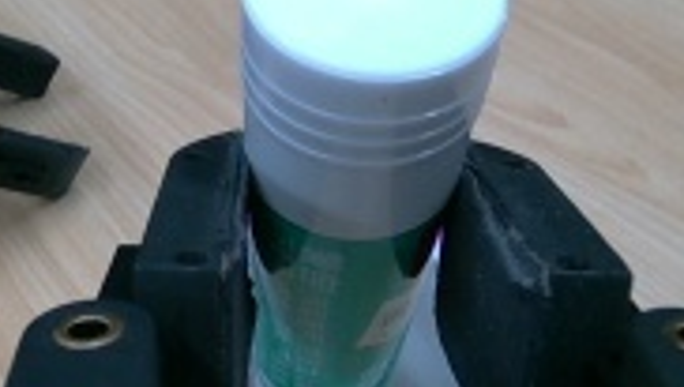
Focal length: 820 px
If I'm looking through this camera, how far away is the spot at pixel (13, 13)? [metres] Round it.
roughly 0.42 metres
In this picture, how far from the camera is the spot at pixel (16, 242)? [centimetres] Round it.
roughly 31 centimetres
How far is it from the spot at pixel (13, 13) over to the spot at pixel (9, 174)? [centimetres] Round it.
roughly 15 centimetres
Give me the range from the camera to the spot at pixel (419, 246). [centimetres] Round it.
roughly 9 centimetres
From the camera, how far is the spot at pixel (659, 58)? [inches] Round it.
roughly 15 inches
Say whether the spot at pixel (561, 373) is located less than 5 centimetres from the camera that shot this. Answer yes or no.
no
